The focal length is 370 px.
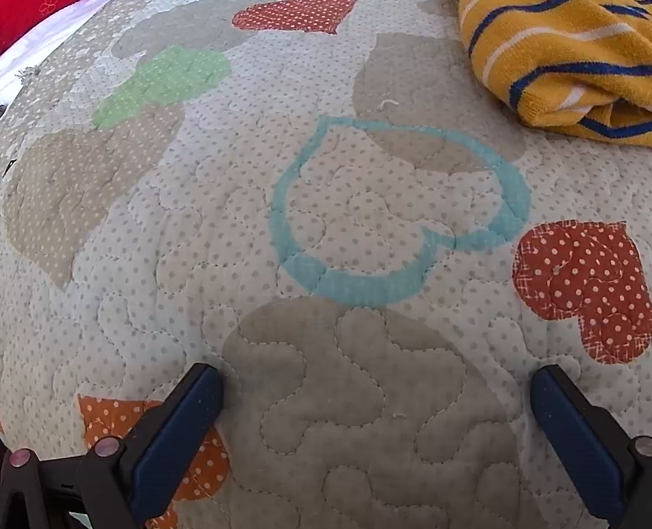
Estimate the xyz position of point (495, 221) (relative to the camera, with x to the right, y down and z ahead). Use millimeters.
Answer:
(58, -15, 115)

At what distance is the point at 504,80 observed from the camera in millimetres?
122

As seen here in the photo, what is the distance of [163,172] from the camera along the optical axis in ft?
0.462

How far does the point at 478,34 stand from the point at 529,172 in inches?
2.76

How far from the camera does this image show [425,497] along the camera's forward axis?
82 millimetres

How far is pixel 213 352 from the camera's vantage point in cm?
10.6

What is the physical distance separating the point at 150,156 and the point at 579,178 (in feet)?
0.614

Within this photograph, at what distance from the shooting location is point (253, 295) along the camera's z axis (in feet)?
0.365

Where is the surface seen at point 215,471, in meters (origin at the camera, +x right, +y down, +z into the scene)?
(-0.035, 0.061, 0.092)

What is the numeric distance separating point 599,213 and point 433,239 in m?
0.072

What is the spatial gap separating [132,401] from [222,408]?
33 millimetres

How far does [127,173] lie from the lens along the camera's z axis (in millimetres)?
144

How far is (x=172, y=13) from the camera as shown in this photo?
24.6 cm

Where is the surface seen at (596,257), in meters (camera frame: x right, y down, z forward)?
(0.095, -0.002, 0.103)

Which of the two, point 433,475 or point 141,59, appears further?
point 141,59

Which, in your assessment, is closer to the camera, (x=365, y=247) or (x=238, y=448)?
(x=238, y=448)

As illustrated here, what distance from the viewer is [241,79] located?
0.173 metres

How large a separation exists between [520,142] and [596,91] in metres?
0.043

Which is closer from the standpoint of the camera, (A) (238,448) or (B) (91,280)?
(A) (238,448)

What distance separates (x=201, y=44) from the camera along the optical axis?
20.5 cm

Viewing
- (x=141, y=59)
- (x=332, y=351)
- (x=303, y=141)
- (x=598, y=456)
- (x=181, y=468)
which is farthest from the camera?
(x=141, y=59)

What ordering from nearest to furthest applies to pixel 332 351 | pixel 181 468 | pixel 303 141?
pixel 181 468
pixel 332 351
pixel 303 141

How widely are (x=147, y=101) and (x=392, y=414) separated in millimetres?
198
